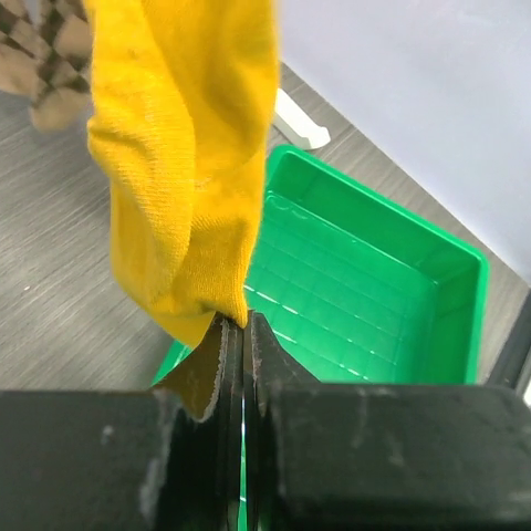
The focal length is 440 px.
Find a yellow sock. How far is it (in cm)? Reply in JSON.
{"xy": [186, 69], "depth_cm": 10.9}
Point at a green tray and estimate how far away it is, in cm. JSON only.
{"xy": [367, 292], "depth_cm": 44.8}
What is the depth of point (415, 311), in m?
0.457
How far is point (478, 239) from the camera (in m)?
0.541
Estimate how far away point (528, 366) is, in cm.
48.2
